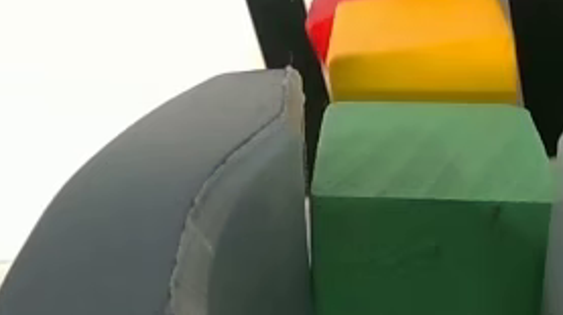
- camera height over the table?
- The camera is at 240 millimeters.
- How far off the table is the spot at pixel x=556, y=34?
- Its height is 0 millimeters.
